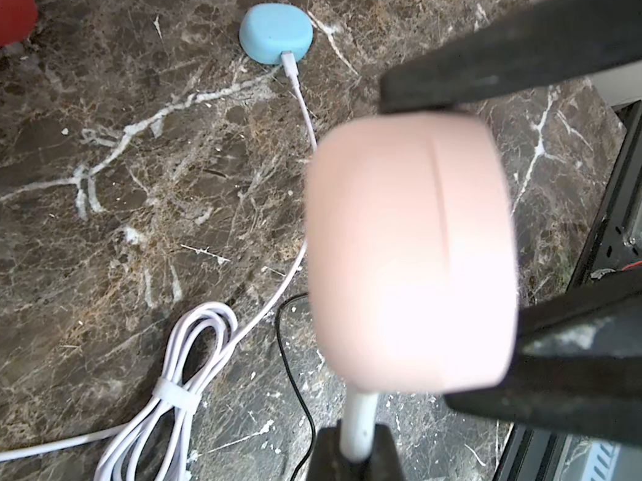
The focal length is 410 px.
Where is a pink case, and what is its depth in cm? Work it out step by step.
Location: (412, 249)
Edges: (308, 256), (514, 249)
Apparent size = √((514 - 308)² + (256 - 249)²) = 206 px
Actual size ≈ 2.7 cm
Depth = focal length · actual size / apparent size = 410 · 2.7 / 206 = 5.4 cm
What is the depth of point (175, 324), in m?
0.275
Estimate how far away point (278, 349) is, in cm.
30.2
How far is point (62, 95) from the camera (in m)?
0.275
